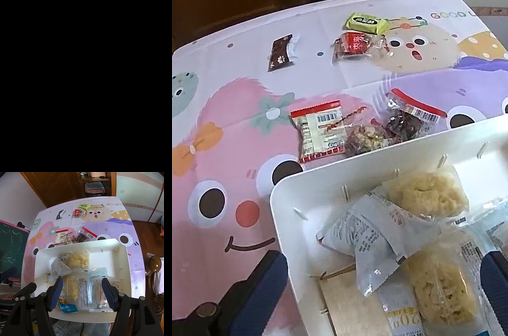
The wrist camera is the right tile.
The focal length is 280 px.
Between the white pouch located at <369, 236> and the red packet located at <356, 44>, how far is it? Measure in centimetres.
30.5 centimetres
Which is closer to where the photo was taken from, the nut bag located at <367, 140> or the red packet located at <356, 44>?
the nut bag
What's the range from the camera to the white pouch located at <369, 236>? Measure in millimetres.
235 millimetres
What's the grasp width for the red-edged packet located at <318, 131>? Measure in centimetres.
6.3 centimetres
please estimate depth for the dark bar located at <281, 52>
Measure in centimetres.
41.6 centimetres
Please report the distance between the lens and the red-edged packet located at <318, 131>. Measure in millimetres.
341 millimetres
